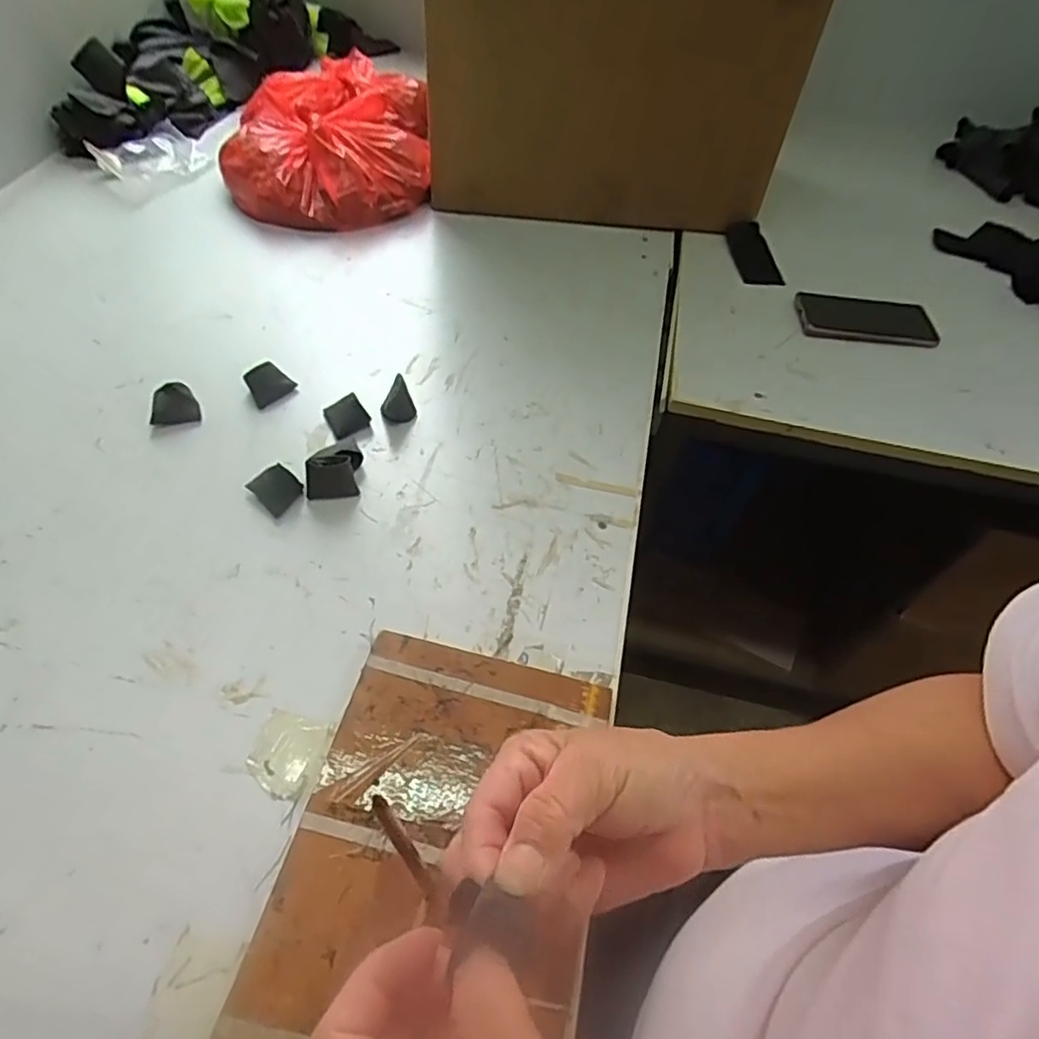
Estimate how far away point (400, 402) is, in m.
0.59
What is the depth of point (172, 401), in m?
0.57
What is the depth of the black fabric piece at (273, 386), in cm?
61.9
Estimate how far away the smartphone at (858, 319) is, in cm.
75.1
